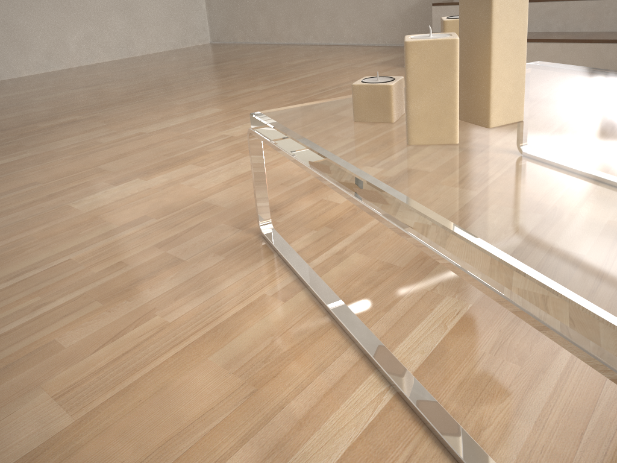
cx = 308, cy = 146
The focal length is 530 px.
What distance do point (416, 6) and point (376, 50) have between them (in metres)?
0.37

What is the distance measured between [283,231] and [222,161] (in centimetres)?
51

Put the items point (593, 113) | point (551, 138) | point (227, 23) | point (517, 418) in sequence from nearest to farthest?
point (517, 418) → point (551, 138) → point (593, 113) → point (227, 23)

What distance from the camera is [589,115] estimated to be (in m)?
0.76

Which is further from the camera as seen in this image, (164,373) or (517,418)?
(164,373)

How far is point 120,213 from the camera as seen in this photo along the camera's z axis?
47.1 inches

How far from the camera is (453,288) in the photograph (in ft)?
2.66

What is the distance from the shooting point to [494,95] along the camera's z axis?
72cm

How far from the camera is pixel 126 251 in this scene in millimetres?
1019

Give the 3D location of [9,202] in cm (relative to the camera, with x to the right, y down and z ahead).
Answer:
(-75, 14, 132)

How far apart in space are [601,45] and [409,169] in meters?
1.88

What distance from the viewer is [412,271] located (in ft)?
2.84

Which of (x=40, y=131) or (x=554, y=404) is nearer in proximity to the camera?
(x=554, y=404)

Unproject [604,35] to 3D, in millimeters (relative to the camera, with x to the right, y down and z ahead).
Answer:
(1234, -466, 2203)

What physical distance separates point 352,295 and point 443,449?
294 millimetres

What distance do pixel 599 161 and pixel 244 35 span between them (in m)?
4.13

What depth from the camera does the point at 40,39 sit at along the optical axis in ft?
12.1

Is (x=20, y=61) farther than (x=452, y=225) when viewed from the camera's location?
Yes

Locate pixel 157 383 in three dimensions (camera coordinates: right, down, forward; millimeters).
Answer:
(-191, 298, 666)

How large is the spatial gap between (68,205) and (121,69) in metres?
2.48

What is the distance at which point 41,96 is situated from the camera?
2.80 meters

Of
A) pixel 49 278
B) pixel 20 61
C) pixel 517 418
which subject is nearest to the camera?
pixel 517 418

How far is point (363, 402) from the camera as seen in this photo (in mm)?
609
